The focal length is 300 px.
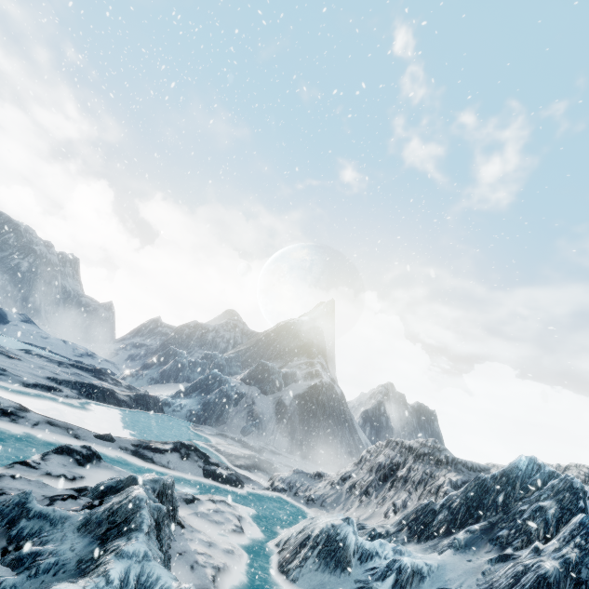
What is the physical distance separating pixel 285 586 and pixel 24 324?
2833 inches

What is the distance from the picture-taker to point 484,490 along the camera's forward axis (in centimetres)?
1062

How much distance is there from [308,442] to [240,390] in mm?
11047

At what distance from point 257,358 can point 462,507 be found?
50379 mm

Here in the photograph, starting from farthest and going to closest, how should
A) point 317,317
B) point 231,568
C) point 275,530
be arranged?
point 317,317 > point 275,530 > point 231,568

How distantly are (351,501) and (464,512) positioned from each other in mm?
6466

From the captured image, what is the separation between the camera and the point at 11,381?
16.3 metres

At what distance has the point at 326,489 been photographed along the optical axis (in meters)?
16.0

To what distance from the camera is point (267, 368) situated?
145ft

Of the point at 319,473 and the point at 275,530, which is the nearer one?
the point at 275,530

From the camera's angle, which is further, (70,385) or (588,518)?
(70,385)

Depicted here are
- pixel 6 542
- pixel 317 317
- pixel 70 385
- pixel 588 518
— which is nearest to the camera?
pixel 6 542

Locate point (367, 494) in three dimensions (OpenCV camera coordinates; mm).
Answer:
(3687, 10283, 15077)

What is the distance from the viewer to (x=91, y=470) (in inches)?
353

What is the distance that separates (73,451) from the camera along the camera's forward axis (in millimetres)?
9083

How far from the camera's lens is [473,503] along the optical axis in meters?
10.3

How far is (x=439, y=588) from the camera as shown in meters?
7.38

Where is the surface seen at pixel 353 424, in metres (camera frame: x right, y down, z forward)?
(8.59, 19.43, 43.56)

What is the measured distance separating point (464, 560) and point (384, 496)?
685 centimetres

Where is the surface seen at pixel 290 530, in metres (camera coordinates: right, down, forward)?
(-0.12, 7.33, 9.11)

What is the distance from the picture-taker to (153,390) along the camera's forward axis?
39.7m

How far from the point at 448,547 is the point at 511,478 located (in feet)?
12.8

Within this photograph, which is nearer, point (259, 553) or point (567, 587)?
point (567, 587)
